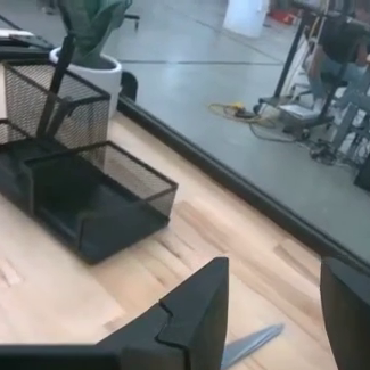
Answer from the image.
1. to point at the black pen at column 55, row 101 how must the gripper move in left right and up down
Left: 18.9 centimeters and up: 2.6 centimeters.
2. Along the gripper's axis, how far is the black pen at column 55, row 101 ahead of the jaws?
About 26.9 centimeters.
